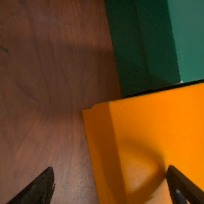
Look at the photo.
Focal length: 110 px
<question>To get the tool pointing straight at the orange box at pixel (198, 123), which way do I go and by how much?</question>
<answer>0.087 meters to the right / 0.019 meters up</answer>
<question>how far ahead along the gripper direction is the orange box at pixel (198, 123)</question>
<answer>0.032 meters</answer>
